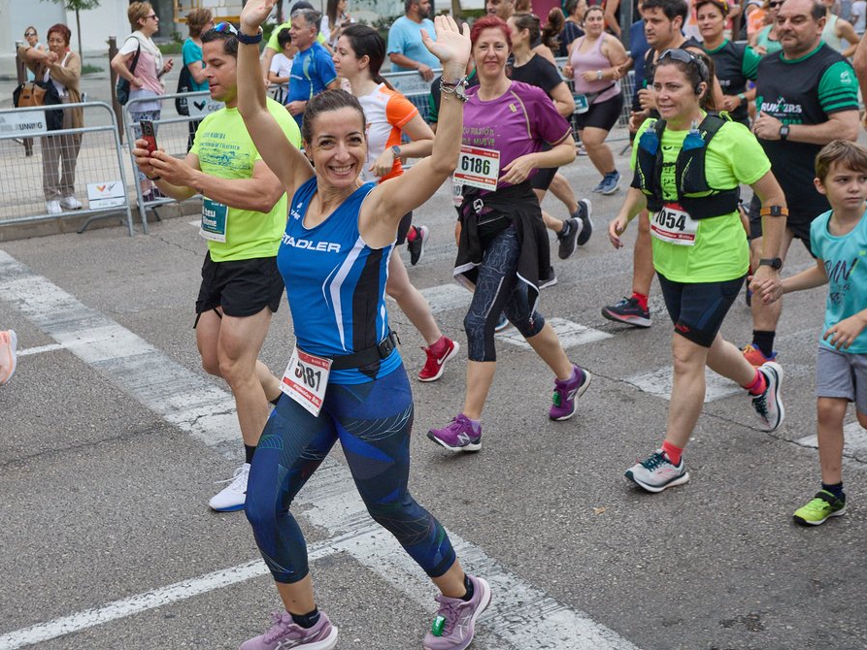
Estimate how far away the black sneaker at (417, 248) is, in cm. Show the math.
Edges: (423, 226), (411, 265)
Physical size across the line of sight ≈ 32.4 cm
Size in pixels = √((423 - 411)² + (265 - 226)²) = 41 px
Focal length ≈ 1120 px
Depth = focal length · physical size / size in pixels = 1120 · 32.4 / 41 = 885.1 cm
